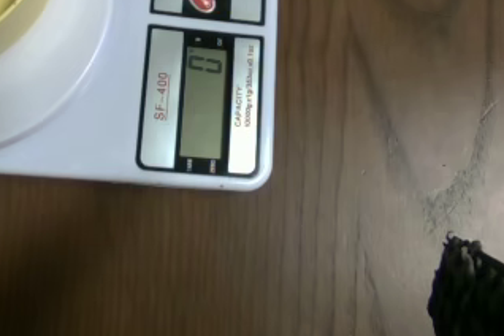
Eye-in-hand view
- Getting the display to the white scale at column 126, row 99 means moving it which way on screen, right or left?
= left
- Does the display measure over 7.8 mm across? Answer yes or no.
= yes
